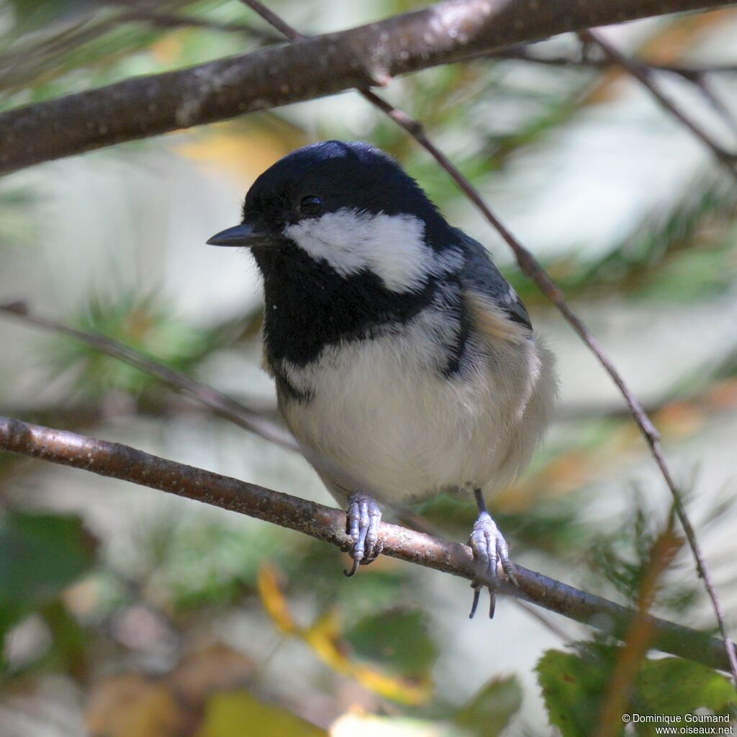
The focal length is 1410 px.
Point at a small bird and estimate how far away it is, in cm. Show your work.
Location: (391, 343)
Edges: (299, 152), (513, 579)
Size in the image = sqrt((513 - 299)^2 + (579 - 152)^2) = 478 px
Real size: about 8.5 cm
Depth = focal length * real size / size in the image = 1410 * 8.5 / 478 = 25.1 cm
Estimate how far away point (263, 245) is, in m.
0.25
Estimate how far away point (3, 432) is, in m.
0.18
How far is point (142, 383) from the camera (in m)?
0.27
